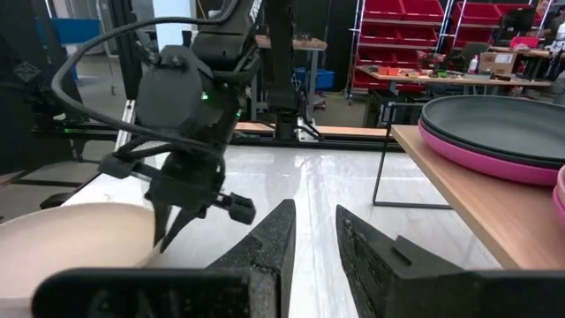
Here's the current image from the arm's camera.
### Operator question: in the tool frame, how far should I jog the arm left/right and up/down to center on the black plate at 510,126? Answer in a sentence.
Shift 28.0cm to the right and 3.2cm down.

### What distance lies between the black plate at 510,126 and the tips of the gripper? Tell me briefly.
approx 38.4cm

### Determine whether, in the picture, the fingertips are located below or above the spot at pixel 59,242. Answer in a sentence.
The fingertips appear above the spot at pixel 59,242 in the picture.

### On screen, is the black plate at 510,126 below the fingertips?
No.

